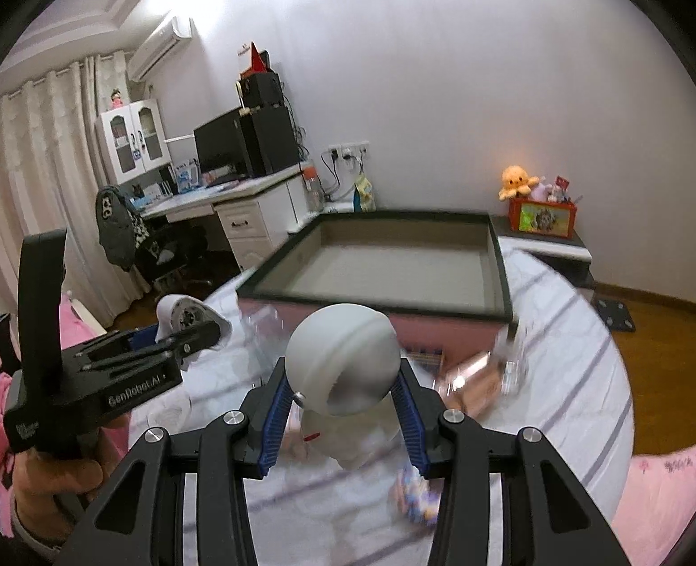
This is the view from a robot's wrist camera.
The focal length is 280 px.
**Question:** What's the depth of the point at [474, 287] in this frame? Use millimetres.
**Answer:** 312 mm

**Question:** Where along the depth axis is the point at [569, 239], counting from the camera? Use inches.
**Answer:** 37.9 in

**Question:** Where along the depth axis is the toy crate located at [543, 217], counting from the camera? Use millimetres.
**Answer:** 990 mm

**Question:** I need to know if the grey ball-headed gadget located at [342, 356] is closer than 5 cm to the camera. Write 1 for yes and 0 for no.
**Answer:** 0

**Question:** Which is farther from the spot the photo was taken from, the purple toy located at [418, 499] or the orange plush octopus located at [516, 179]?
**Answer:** the orange plush octopus

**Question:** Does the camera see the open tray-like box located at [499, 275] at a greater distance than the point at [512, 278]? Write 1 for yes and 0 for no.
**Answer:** 0

